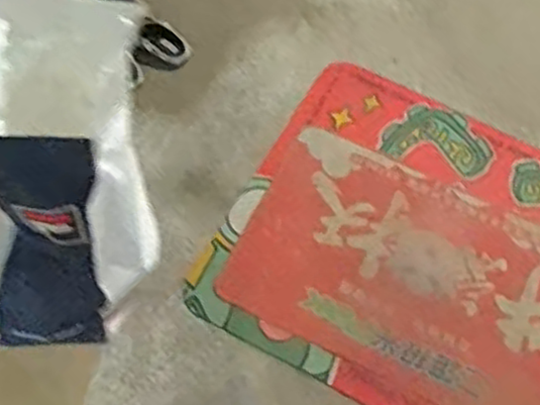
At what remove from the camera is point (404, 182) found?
1.762 meters

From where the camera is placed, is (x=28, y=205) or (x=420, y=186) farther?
(x=420, y=186)

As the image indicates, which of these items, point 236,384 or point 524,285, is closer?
point 236,384

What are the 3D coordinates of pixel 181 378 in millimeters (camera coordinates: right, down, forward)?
(-181, 357, 1505)

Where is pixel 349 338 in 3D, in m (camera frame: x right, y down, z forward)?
(0.167, 0.285, 1.546)

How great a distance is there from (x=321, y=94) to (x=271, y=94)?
130 mm

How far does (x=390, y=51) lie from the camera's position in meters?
1.984

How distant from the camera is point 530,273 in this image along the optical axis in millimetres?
1683

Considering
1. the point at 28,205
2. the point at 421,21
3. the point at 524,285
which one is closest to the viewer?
the point at 28,205

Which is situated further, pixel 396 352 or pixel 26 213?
pixel 396 352

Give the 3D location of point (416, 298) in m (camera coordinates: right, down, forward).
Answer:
(0.320, 0.210, 1.615)

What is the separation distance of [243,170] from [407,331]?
532mm

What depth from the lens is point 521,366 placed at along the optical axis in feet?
5.135

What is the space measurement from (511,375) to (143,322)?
0.779m

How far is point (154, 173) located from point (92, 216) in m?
1.003

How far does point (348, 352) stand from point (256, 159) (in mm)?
521

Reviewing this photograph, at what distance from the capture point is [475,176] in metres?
1.777

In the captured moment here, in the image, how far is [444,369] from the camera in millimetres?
1543

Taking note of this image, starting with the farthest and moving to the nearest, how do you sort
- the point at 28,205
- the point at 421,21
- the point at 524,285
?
1. the point at 421,21
2. the point at 524,285
3. the point at 28,205

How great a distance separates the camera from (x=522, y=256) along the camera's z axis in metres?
1.699

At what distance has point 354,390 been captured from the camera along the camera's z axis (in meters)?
1.501

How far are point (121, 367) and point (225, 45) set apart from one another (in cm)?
95.5

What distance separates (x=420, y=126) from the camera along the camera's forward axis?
1.827 meters
